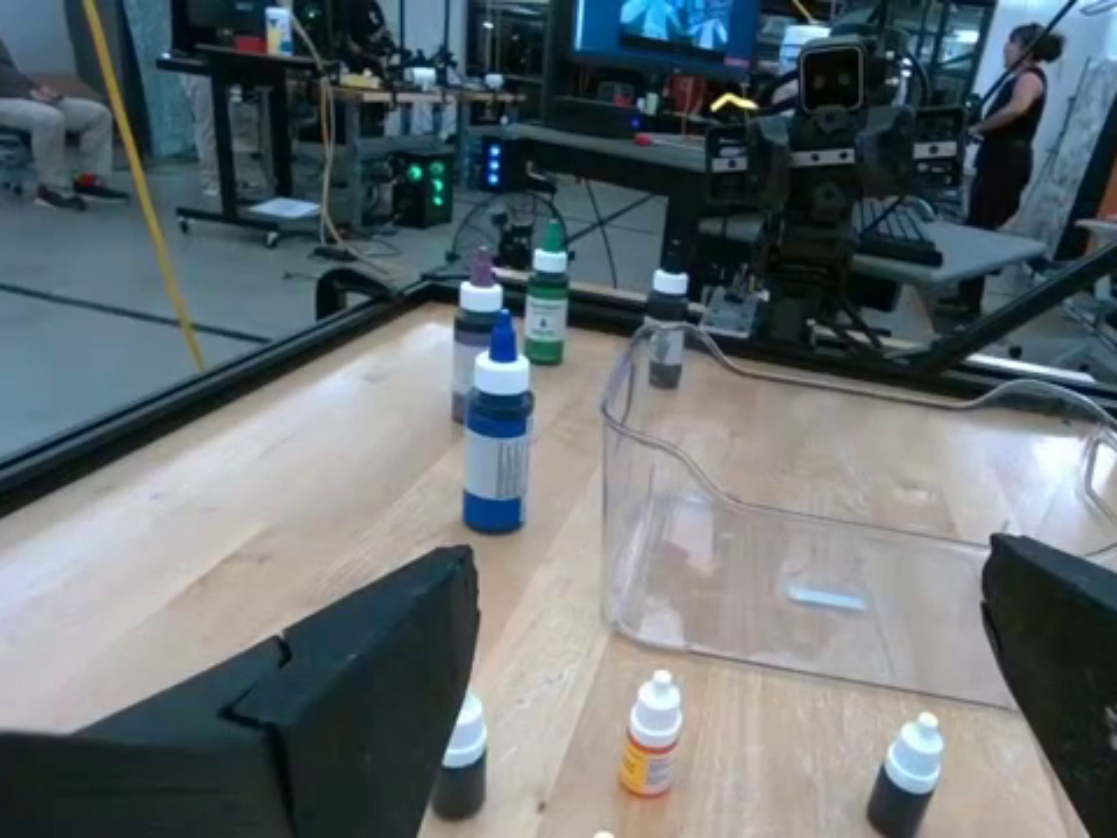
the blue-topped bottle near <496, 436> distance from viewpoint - 38 cm
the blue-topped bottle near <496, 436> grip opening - 3 cm
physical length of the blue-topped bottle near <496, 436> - 12 cm
